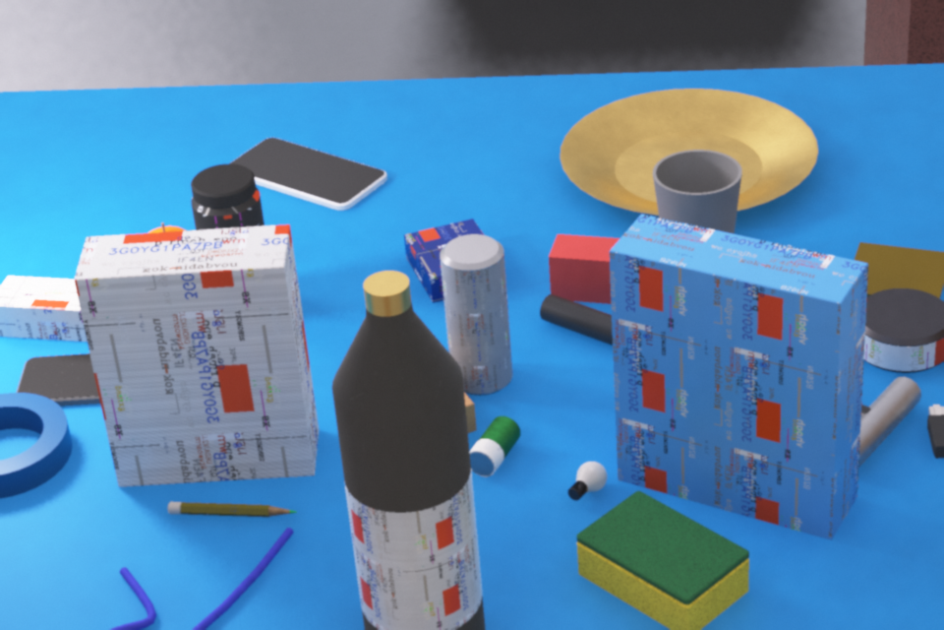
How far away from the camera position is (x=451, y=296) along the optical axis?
1.671 metres

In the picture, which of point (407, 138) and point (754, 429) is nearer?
point (754, 429)

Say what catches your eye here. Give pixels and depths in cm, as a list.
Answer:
- plug (936, 430): 161.8 cm
- plate (680, 122): 207.6 cm

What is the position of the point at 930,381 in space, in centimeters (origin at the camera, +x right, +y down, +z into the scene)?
(38.5, 5.6, 169.5)

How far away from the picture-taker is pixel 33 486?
1659 millimetres

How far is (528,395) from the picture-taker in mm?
1719

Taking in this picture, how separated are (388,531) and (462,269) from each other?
0.338 m

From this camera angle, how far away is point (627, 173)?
6.580 ft

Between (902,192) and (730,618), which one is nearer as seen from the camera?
(730,618)

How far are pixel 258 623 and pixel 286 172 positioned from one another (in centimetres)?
65.9

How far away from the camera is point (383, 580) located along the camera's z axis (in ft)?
4.590

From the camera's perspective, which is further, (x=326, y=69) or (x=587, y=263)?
(x=326, y=69)

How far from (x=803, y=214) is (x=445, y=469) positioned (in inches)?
27.40

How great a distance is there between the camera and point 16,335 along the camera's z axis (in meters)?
1.845

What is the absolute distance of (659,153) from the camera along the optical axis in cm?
203.5

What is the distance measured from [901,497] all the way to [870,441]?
54 millimetres

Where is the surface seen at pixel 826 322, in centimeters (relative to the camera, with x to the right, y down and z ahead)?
(25.1, 0.5, 143.0)

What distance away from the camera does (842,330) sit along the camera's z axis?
1433 mm
